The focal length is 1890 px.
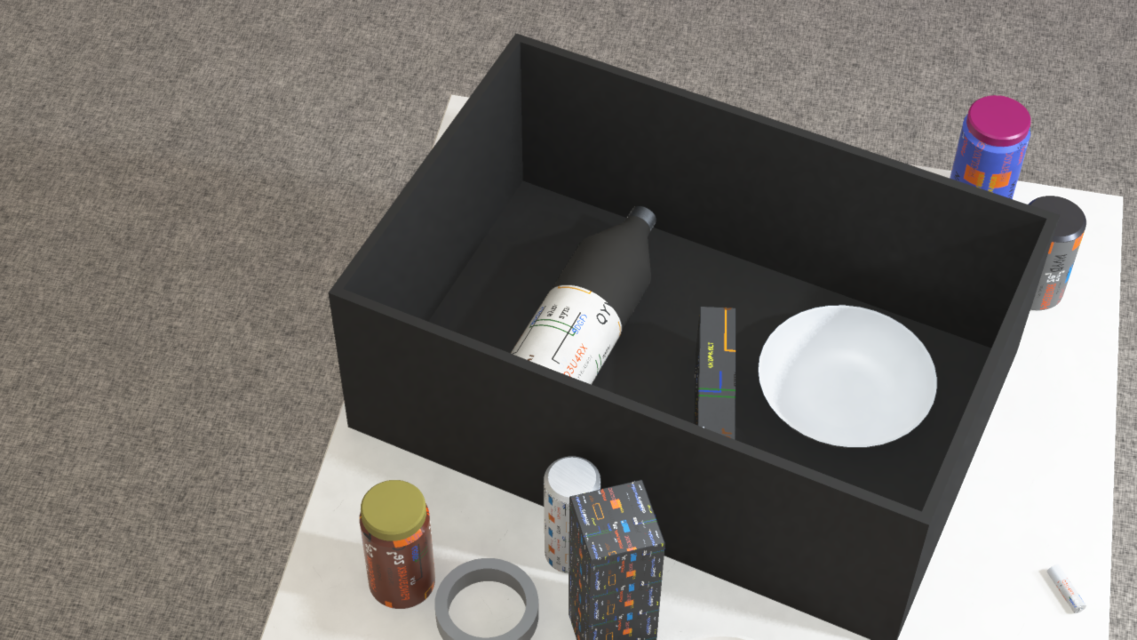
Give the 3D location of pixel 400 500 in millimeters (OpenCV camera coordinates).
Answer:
(-156, 167, 1748)

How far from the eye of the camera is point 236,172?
3.100m

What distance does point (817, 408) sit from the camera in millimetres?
1979

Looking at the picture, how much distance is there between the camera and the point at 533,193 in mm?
2172

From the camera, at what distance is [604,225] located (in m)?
2.142

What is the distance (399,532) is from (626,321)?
0.399m

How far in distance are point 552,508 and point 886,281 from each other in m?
0.490

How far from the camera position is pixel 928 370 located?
1.967 m

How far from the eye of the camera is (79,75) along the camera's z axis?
3.240m

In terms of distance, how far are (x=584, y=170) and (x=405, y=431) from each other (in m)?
0.391

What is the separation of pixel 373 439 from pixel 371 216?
44.32 inches

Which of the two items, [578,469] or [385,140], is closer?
[578,469]

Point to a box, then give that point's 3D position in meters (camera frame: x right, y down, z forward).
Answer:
[615,564], at (0.041, 0.213, 1.645)

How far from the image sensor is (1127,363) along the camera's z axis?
286.3cm

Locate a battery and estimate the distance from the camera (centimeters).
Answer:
[1067,588], 183.7 centimeters

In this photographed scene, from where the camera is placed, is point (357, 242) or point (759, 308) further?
point (357, 242)

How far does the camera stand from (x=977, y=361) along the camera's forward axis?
6.639 feet

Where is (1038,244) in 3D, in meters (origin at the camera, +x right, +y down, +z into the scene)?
(0.458, -0.074, 1.840)

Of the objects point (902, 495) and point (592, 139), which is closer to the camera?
point (902, 495)
